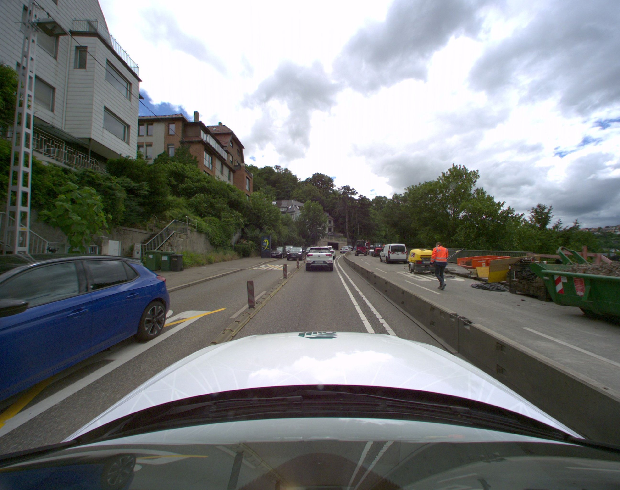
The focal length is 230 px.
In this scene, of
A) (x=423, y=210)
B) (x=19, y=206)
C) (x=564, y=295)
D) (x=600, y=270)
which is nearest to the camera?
(x=600, y=270)

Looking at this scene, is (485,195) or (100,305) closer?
(100,305)

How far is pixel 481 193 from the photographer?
2190 centimetres

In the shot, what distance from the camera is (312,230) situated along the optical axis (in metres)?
57.5

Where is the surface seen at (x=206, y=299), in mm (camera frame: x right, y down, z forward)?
(-3169, 1604, 6789)

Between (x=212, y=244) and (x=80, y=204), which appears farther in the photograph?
(x=212, y=244)

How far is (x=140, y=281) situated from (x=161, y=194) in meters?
13.9

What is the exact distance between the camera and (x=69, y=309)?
2.61 m

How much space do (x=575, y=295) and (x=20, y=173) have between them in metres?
15.1

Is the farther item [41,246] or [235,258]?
[235,258]

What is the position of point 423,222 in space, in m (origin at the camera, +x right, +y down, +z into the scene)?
(11.58, -2.19, 24.55)

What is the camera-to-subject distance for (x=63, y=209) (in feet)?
26.6

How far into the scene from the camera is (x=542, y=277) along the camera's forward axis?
559 centimetres

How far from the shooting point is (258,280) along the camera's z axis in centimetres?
1059

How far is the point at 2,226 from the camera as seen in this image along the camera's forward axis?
6690mm

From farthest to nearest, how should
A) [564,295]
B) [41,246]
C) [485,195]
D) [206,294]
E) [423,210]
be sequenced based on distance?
[423,210] > [485,195] > [41,246] > [206,294] > [564,295]

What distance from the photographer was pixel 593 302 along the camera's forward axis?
4.68 m

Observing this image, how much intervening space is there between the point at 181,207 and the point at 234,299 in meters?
18.4

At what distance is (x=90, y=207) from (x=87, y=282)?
8293 mm

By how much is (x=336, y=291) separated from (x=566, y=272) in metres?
5.54

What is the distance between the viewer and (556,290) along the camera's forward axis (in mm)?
5403

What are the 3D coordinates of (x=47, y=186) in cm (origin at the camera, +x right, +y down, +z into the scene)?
(-1057, -222, 919)

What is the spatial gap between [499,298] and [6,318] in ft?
31.4
